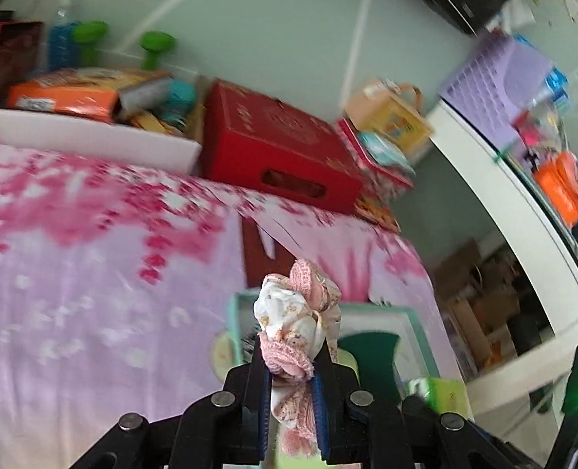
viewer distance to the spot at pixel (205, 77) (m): 0.601
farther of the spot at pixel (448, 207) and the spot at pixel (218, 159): spot at pixel (448, 207)
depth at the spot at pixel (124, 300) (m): 0.245
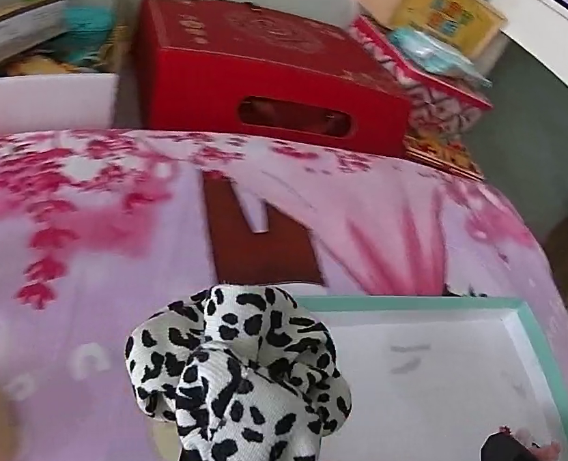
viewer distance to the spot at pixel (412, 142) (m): 0.623
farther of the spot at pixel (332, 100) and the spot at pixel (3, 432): spot at pixel (332, 100)
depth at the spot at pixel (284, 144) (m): 0.402
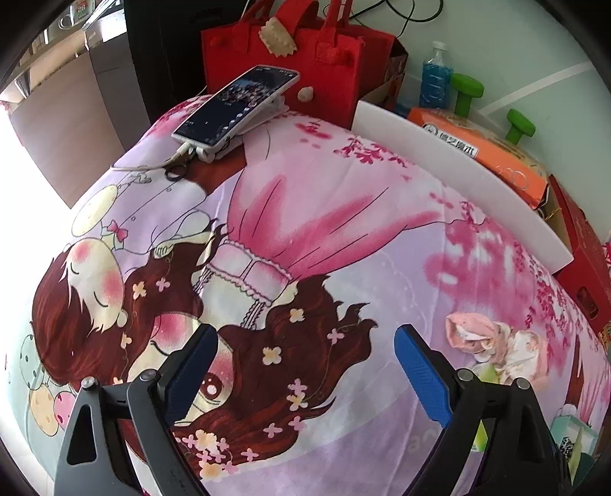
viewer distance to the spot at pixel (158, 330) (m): 0.136
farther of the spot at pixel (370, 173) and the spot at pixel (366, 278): spot at pixel (370, 173)
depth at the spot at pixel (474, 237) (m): 0.202
